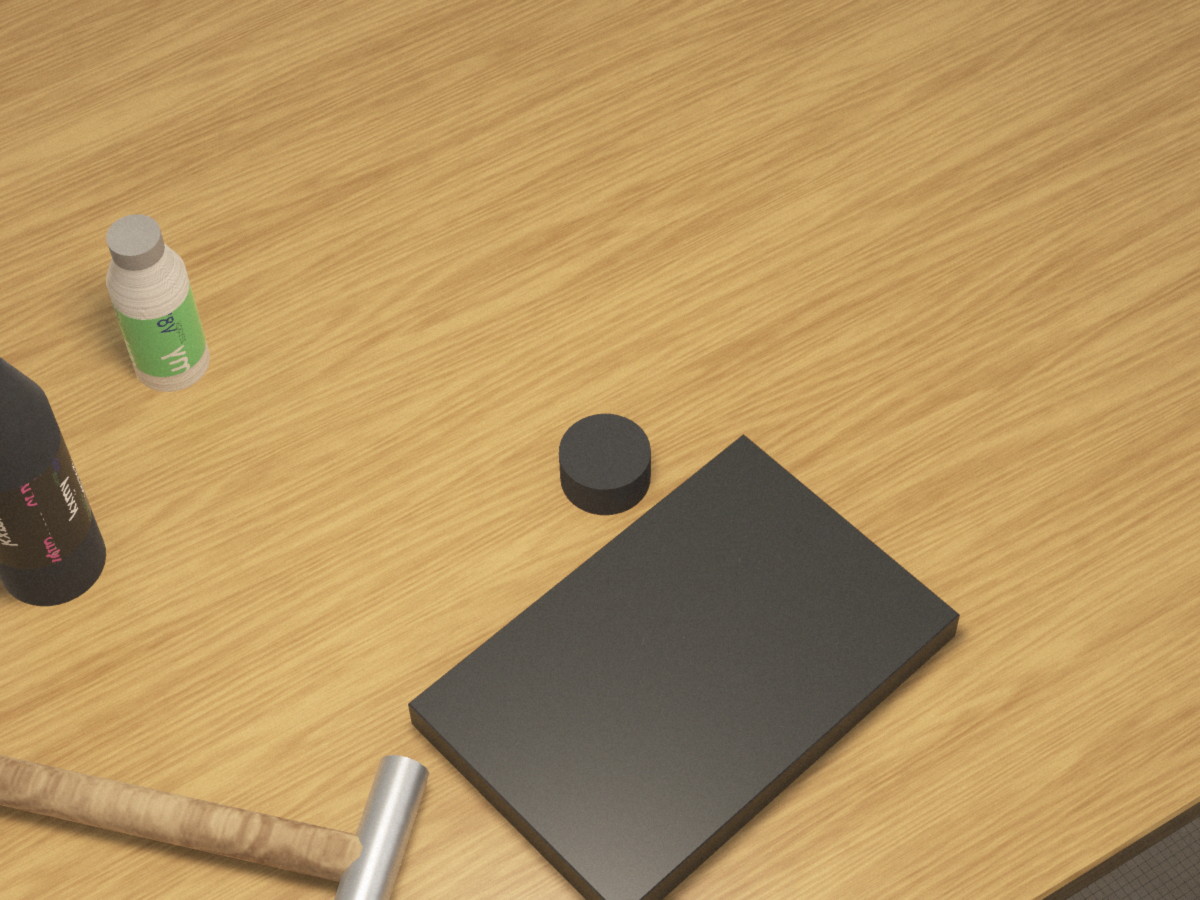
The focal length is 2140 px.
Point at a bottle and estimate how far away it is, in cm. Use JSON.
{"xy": [155, 306], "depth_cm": 120.7}
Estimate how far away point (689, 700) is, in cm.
112.2
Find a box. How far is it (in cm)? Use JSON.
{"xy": [682, 676], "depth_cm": 113.0}
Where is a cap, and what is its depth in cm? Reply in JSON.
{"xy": [605, 464], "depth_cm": 120.4}
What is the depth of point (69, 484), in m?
1.133
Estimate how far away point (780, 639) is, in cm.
114.1
